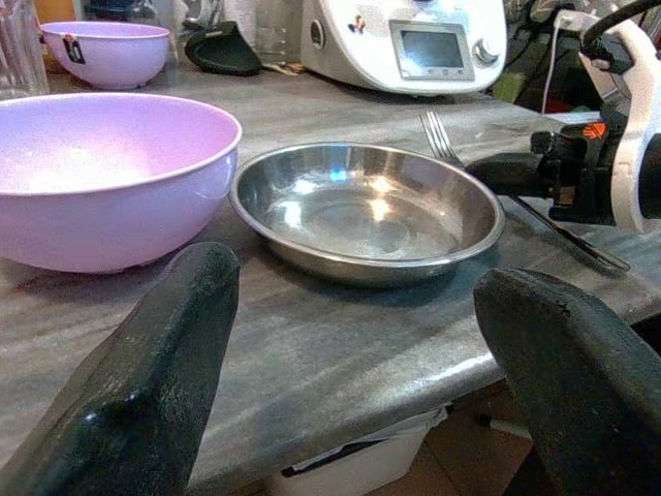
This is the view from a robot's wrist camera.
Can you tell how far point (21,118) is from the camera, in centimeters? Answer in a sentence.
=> Seen from the camera, point (21,118) lies at a depth of 22.7cm.
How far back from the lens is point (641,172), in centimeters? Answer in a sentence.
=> The camera is separated from point (641,172) by 21.5cm.
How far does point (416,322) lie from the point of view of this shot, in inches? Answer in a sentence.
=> Looking through the camera, point (416,322) is about 7.8in away.
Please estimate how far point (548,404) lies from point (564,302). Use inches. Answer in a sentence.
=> Measured point to point, point (548,404) and point (564,302) are 0.7in apart.
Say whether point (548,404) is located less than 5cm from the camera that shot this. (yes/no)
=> No
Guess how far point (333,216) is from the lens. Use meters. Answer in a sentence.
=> Point (333,216) lies at roughly 0.272m from the camera.
